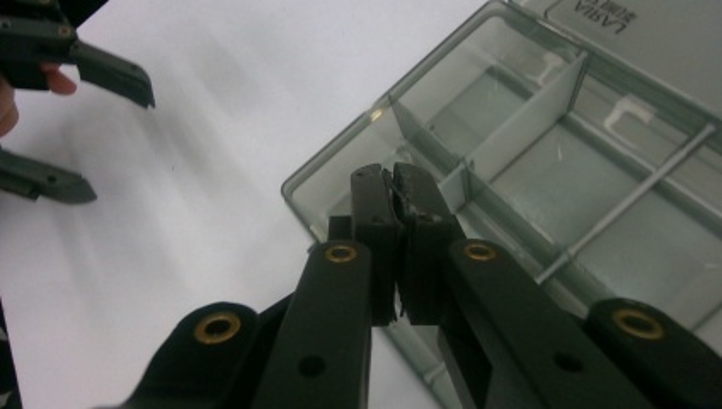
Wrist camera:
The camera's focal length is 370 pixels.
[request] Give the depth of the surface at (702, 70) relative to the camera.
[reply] ~15.5 cm
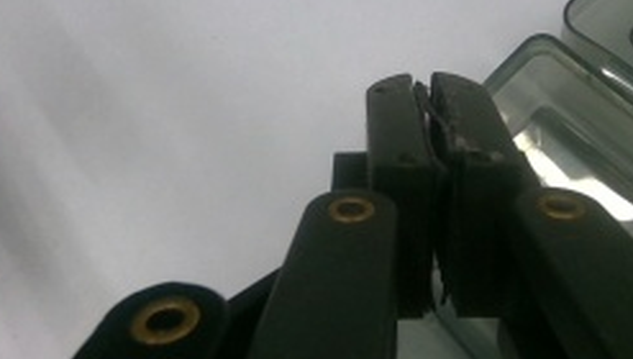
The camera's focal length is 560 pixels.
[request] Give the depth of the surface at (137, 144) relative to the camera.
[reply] ~21.8 cm
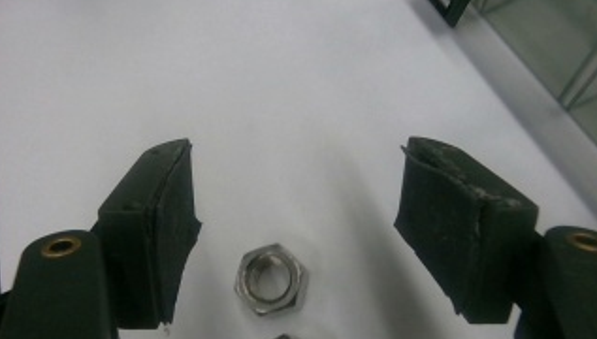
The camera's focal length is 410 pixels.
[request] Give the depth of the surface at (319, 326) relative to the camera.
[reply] ~12.6 cm
